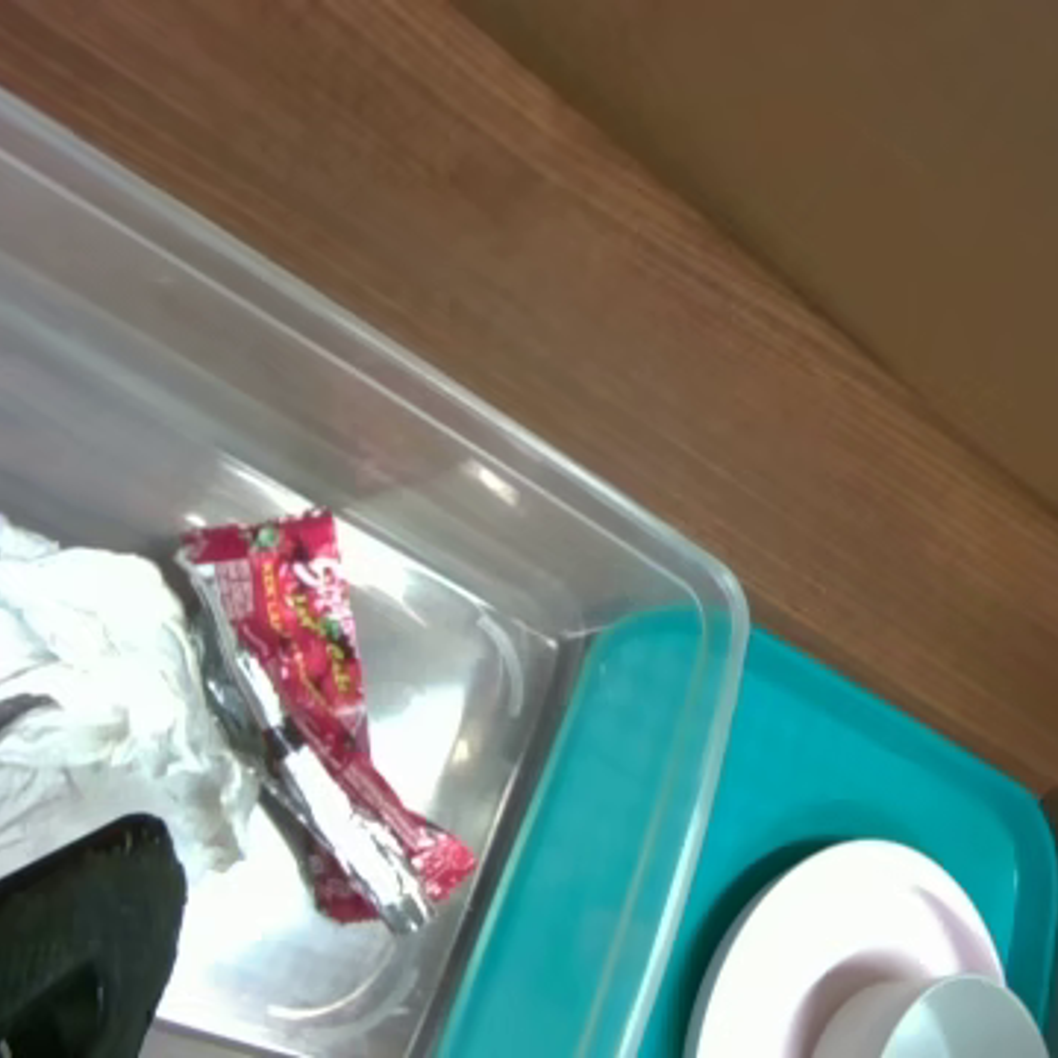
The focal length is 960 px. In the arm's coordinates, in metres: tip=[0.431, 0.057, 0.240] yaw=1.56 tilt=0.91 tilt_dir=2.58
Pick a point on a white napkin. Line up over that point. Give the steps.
White napkin: at (66, 627)
Where the gripper would land: (198, 823)
Offset right in the image ≈ -0.043 m
Offset up in the image ≈ 0.053 m
Image right, in the arm's axes = (cos(yaw), sin(yaw)) = (cos(1.56), sin(1.56)) = (0.011, 1.000)
Image up, in the arm's axes = (-sin(yaw), cos(yaw)) = (-1.000, 0.011)
Move = offset right · image right + offset up · image up = -0.043 · (0.011, 1.000) + 0.053 · (-1.000, 0.011) = (-0.053, -0.042) m
Goal = tip + move = (0.431, 0.057) + (-0.053, -0.042) = (0.378, 0.015) m
Distance to move = √((-0.053)² + (-0.042)²) = 0.068 m
Lined up before the move (within 0.02 m)? 0.068 ≥ 0.02, so no
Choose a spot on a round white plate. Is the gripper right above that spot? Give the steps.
Round white plate: at (862, 921)
Where the gripper would land: (198, 823)
Offset right in the image ≈ 0.281 m
Offset up in the image ≈ -0.041 m
Image right, in the arm's axes = (cos(yaw), sin(yaw)) = (cos(1.56), sin(1.56)) = (0.011, 1.000)
Image up, in the arm's axes = (-sin(yaw), cos(yaw)) = (-1.000, 0.011)
Move = offset right · image right + offset up · image up = 0.281 · (0.011, 1.000) + (-0.041) · (-1.000, 0.011) = (0.044, 0.281) m
Goal = tip + move = (0.431, 0.057) + (0.044, 0.281) = (0.475, 0.338) m
Distance to move = √(0.044² + 0.281²) = 0.284 m
Lined up (within 0.02 m)? 0.284 ≥ 0.02, so no
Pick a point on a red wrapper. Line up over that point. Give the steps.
Red wrapper: at (274, 562)
Where the gripper would land: (198, 823)
Offset right in the image ≈ 0.010 m
Offset up in the image ≈ 0.078 m
Image right, in the arm's axes = (cos(yaw), sin(yaw)) = (cos(1.56), sin(1.56)) = (0.011, 1.000)
Image up, in the arm's axes = (-sin(yaw), cos(yaw)) = (-1.000, 0.011)
Move = offset right · image right + offset up · image up = 0.010 · (0.011, 1.000) + 0.078 · (-1.000, 0.011) = (-0.078, 0.011) m
Goal = tip + move = (0.431, 0.057) + (-0.078, 0.011) = (0.353, 0.068) m
Distance to move = √((-0.078)² + 0.011²) = 0.079 m
Lined up before the move (within 0.02 m)? 0.079 ≥ 0.02, so no
